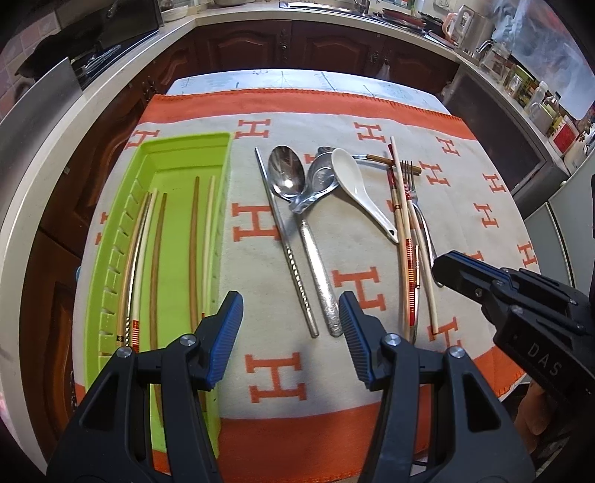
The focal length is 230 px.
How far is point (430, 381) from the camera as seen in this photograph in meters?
0.061

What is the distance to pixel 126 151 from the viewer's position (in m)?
0.254

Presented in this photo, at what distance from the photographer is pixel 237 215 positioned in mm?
229

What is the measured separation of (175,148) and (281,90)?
22.7cm

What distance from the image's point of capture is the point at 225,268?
20.3 cm

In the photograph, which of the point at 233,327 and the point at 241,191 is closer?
the point at 233,327

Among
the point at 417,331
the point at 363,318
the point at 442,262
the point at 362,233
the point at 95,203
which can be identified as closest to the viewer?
the point at 363,318

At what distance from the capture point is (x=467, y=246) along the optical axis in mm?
233

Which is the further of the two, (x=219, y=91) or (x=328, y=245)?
(x=219, y=91)

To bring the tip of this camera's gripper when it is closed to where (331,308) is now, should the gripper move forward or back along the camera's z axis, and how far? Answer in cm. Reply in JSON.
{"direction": "forward", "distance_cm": 6.1}

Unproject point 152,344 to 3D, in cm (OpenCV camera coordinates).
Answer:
(-12.4, 9.9, 15.8)

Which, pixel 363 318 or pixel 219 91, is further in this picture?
pixel 219 91

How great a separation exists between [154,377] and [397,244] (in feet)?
0.777

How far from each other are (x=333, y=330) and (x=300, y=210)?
0.121m

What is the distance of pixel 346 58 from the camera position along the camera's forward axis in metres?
0.686

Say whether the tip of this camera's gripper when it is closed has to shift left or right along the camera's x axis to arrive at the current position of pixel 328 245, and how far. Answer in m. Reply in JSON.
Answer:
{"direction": "right", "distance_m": 0.036}

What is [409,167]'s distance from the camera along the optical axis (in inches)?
10.62

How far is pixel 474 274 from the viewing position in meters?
0.099

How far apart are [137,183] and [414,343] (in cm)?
33.2

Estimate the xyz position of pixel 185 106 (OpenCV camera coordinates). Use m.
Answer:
(-0.181, -0.216, 0.316)

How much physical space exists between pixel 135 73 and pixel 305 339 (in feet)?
1.758

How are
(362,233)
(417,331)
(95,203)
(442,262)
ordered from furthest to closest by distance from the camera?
(95,203), (362,233), (417,331), (442,262)

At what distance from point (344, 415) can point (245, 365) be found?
98mm

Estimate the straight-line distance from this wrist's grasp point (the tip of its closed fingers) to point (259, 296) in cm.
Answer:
7.2

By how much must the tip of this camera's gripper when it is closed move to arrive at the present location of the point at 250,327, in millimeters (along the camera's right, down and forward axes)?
(-35, 45, 50)

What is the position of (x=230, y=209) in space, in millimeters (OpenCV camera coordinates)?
(-64, -25, 232)

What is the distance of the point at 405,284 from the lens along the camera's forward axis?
201 millimetres
